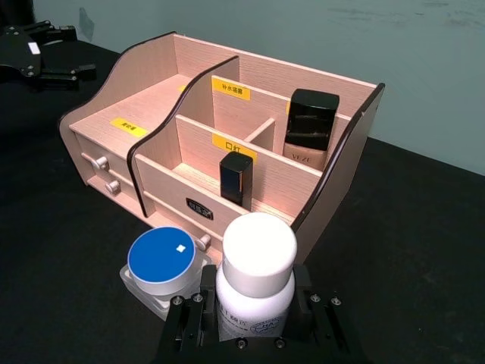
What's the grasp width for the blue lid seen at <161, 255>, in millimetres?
53 mm
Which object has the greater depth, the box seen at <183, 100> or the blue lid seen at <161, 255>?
the box
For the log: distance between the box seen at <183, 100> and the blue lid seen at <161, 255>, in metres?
0.155 m
